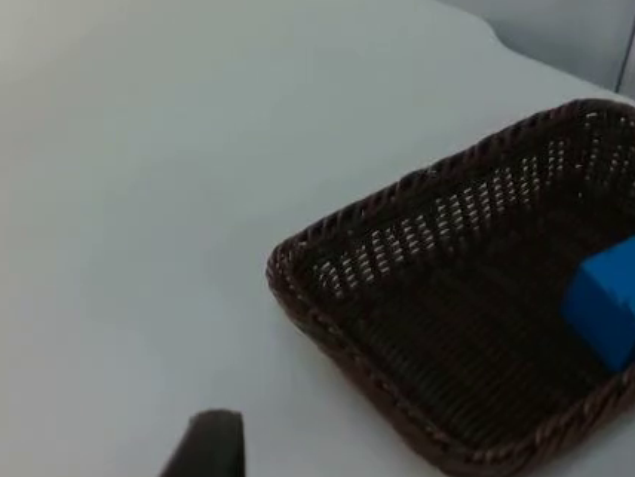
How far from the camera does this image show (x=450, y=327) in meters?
0.553

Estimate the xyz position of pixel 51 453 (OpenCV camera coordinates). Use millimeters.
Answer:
(-149, 121, 504)

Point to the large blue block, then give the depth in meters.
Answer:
[632,294], 0.504 meters

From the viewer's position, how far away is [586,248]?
60.4cm

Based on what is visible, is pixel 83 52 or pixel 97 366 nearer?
pixel 97 366

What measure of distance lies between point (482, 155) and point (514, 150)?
0.086 ft

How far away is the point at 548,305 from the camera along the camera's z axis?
1.863 feet

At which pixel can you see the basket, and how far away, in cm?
(522, 286), 58.0 cm

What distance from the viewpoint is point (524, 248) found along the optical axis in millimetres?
603

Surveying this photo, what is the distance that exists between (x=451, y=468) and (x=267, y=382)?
0.146 metres

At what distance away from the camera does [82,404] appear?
1.729 ft

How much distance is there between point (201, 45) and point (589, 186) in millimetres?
360

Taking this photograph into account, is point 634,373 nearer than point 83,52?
Yes

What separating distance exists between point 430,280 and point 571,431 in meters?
0.159

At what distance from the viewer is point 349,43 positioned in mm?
804

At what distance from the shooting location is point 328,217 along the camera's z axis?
0.544m

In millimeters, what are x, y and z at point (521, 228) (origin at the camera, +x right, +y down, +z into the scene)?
(137, -7, 617)

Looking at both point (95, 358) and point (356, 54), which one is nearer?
point (95, 358)

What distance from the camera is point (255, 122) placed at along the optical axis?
2.367ft
